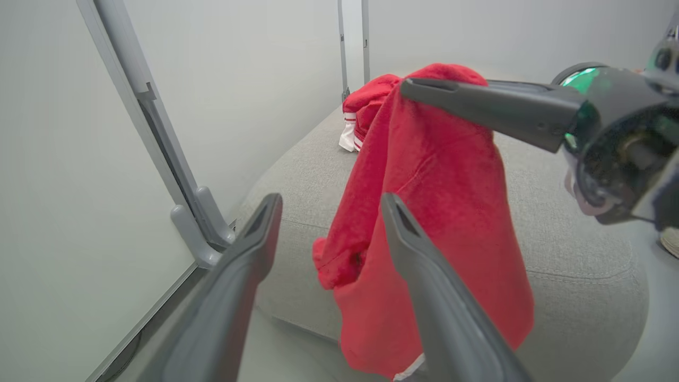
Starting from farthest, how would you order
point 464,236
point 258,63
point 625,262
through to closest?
1. point 258,63
2. point 625,262
3. point 464,236

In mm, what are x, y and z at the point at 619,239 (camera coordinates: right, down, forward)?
(307, 63, 270)

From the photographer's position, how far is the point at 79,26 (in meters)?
0.39

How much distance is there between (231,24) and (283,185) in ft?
1.76

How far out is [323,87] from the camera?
124.4 centimetres

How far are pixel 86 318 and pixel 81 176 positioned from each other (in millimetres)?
257

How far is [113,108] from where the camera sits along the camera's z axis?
17.84 inches

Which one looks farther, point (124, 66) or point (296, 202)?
point (124, 66)

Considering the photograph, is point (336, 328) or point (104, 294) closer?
point (336, 328)

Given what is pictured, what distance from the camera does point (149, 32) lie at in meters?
0.49

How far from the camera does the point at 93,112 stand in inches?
16.70

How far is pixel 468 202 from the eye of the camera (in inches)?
5.95

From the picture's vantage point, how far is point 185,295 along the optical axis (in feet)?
2.17

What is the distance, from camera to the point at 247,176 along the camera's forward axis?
0.82 m

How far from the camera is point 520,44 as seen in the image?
3.574 ft

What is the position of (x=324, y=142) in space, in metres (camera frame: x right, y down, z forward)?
(-0.031, -0.080, 0.522)

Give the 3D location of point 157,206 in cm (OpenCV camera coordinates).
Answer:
(-39.6, 5.2, 55.3)

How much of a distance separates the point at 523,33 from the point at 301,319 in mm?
1360

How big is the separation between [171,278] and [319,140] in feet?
1.57

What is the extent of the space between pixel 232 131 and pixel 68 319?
1.726 feet

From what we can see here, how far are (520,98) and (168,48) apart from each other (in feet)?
2.16

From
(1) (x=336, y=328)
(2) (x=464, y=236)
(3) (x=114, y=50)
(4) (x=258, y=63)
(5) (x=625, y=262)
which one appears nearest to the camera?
(2) (x=464, y=236)
